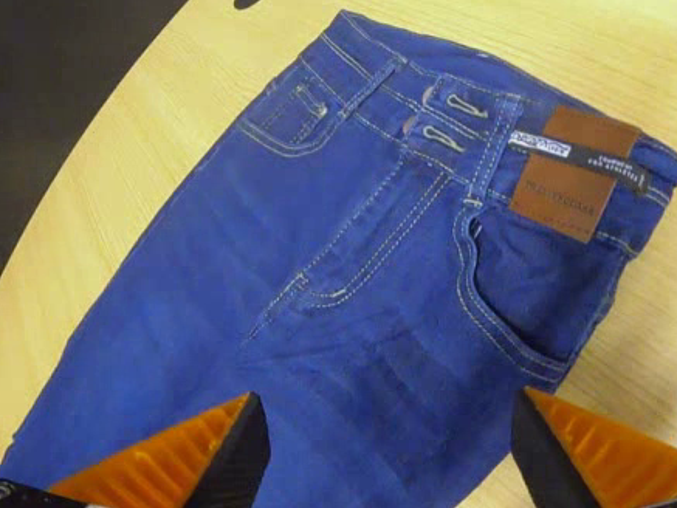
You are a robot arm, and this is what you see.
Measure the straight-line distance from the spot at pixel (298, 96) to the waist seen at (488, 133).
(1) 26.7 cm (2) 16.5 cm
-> (2)
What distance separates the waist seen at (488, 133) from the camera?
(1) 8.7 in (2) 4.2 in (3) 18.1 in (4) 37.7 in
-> (1)
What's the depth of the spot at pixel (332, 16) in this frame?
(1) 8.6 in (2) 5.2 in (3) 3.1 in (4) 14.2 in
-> (4)
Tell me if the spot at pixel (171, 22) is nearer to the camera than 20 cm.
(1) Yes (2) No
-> (2)
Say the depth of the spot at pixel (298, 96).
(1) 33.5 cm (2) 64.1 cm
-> (1)
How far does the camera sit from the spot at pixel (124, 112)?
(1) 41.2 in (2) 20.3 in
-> (2)
